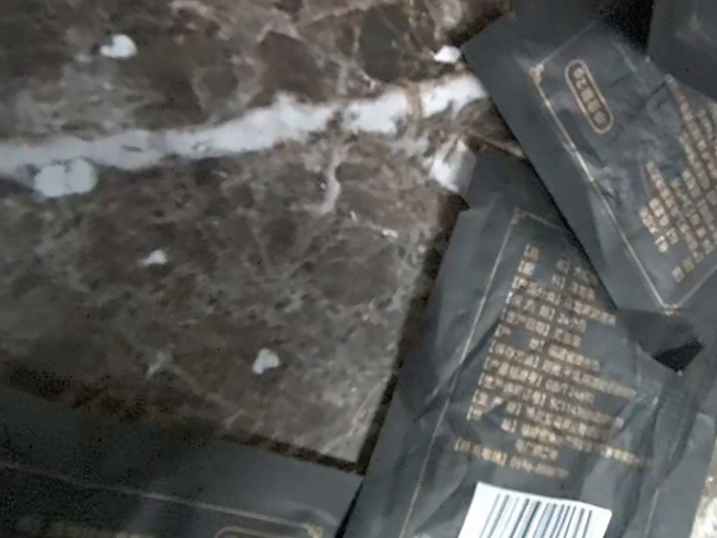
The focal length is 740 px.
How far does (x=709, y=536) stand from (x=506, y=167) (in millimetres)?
99

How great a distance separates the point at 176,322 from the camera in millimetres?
135

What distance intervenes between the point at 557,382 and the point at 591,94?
0.06m

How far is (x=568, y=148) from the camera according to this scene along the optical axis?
13.7cm

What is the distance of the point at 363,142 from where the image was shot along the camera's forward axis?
137 mm

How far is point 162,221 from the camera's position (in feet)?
0.43

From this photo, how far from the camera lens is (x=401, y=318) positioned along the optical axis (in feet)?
0.47

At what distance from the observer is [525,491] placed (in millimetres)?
149

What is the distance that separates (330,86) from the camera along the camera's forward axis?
0.14m

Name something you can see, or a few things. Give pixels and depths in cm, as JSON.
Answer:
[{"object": "barcoded sachet", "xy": [536, 449], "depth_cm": 14.9}]

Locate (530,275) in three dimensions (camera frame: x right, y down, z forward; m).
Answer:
(0.035, 0.001, 0.144)

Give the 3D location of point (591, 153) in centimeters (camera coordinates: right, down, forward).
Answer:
(4.6, -2.1, 13.8)

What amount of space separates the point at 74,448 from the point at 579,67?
104 mm

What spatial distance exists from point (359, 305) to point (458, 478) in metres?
0.04

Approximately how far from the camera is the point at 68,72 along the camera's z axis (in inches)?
5.02
